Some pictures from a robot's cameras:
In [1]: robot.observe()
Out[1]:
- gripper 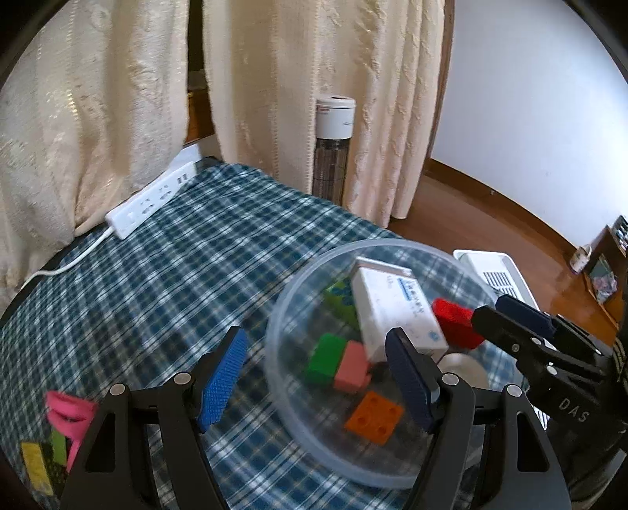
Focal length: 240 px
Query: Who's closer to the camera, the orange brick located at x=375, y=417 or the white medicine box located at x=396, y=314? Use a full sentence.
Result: Of the orange brick located at x=375, y=417 and the white medicine box located at x=396, y=314, the lower depth value goes to the orange brick.
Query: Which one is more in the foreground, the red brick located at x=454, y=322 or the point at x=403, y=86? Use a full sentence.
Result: Of the red brick located at x=454, y=322 and the point at x=403, y=86, the one in front from the camera's view is the red brick located at x=454, y=322.
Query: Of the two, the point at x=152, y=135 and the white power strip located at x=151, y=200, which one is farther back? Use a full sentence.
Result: Of the point at x=152, y=135 and the white power strip located at x=151, y=200, the more remote from the camera is the white power strip located at x=151, y=200.
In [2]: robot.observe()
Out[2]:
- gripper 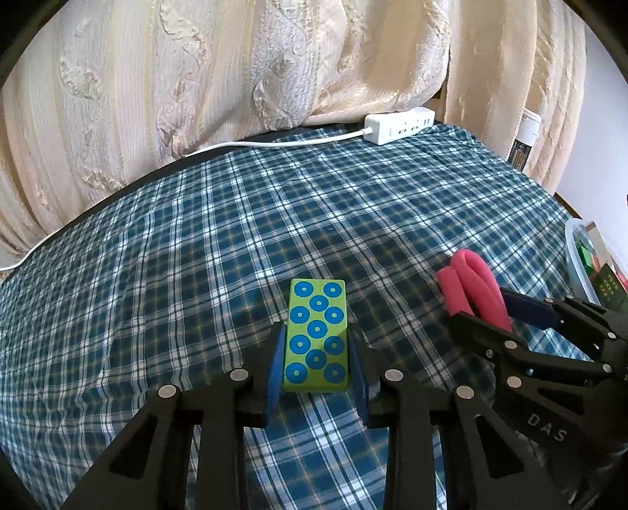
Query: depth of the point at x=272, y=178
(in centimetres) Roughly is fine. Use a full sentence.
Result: In this image, the depth of the point at x=272, y=178 is roughly 27 cm.
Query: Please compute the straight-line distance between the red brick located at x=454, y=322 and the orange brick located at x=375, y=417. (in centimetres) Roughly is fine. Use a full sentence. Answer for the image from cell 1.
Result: The distance separating the red brick located at x=454, y=322 and the orange brick located at x=375, y=417 is roughly 11 cm.
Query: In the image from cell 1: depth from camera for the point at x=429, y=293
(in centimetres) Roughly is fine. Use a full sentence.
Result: The depth of the point at x=429, y=293 is 24 cm.
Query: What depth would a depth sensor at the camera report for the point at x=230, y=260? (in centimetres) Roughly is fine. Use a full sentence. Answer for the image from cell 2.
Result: Along the camera's viewing axis, the point at x=230, y=260 is 19 cm out.
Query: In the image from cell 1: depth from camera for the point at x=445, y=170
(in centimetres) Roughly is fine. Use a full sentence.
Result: The point at x=445, y=170 appears at a camera distance of 210 cm.
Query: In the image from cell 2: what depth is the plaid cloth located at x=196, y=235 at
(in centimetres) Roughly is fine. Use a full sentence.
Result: The picture puts the plaid cloth located at x=196, y=235 at a depth of 21 cm.
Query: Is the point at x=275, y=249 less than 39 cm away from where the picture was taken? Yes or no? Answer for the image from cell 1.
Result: Yes
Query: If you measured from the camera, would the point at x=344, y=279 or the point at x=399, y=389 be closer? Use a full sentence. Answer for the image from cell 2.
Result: Between the point at x=399, y=389 and the point at x=344, y=279, the nearer to the camera turns out to be the point at x=399, y=389.
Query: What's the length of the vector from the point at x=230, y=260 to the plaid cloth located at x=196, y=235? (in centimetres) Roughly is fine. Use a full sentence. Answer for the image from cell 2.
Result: The 3D distance between the point at x=230, y=260 and the plaid cloth located at x=196, y=235 comes to 6 cm.
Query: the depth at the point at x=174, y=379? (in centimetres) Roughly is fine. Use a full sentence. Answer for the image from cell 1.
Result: Seen from the camera, the point at x=174, y=379 lies at a depth of 7 cm.
